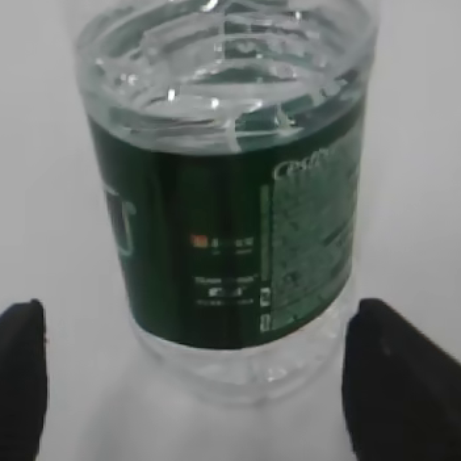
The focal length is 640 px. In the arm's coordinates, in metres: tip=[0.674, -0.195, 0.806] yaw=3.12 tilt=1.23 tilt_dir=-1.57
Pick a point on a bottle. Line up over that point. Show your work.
Bottle: at (226, 198)
Spot straight below the gripper: (195, 446)
Error right in the image ≈ 0.008 m
Error up in the image ≈ 0.016 m
Image right, in the arm's axes = (cos(yaw), sin(yaw)) = (cos(3.12), sin(3.12)) = (-1.000, 0.022)
Image up, in the arm's axes = (-sin(yaw), cos(yaw)) = (-0.022, -1.000)
Move = error right × image right + error up × image up = 0.008 × (-1.000, 0.022) + 0.016 × (-0.022, -1.000) = (-0.008, -0.016) m
Goal = tip + move = (0.674, -0.195) + (-0.008, -0.016) = (0.666, -0.211) m
Distance to move = √((-0.008)² + (-0.016)²) = 0.018 m
Lined up to begin with (within 0.02 m)? 0.018 < 0.02, so yes
